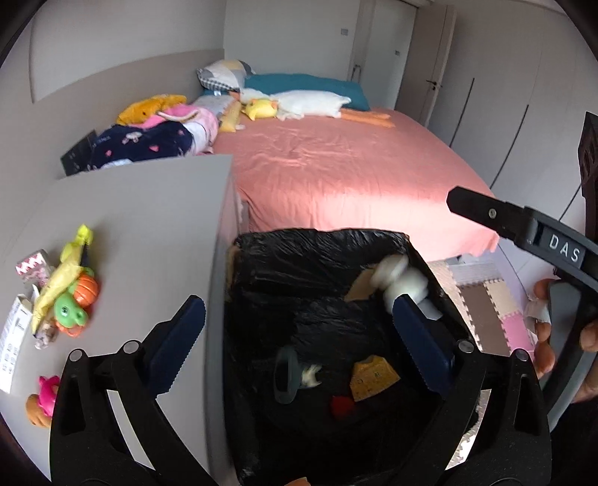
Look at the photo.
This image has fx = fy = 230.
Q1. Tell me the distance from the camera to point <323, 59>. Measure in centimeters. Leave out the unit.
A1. 220.5

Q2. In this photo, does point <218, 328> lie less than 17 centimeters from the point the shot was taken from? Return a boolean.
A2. False

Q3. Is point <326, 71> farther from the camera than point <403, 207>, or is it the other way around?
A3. point <326, 71>

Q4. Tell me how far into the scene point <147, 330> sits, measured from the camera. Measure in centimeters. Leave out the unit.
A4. 16.0

